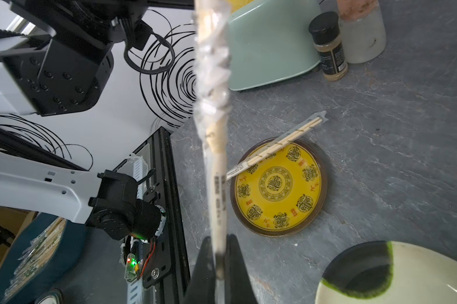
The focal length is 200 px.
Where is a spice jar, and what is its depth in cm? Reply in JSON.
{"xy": [324, 26], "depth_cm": 28.8}
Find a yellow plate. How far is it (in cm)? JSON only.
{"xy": [277, 192], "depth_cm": 30.2}
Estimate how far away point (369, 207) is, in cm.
23.2
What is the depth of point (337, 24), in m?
0.290
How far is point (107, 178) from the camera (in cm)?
33.5
